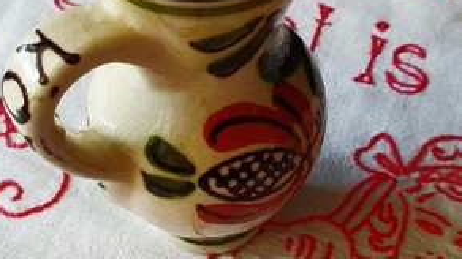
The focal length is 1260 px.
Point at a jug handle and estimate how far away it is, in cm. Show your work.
Location: (59, 73)
Endpoints: (60, 168), (81, 5)
Apparent size = √((81 − 60)² + (168 − 5)²) = 164 px
Real size ≈ 4.0 cm
Depth = focal length × real size ÷ apparent size = 1260 × 4.0 ÷ 164 = 30.7 cm
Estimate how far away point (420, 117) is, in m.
0.42
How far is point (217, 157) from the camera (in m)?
0.34
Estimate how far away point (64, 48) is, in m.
0.31
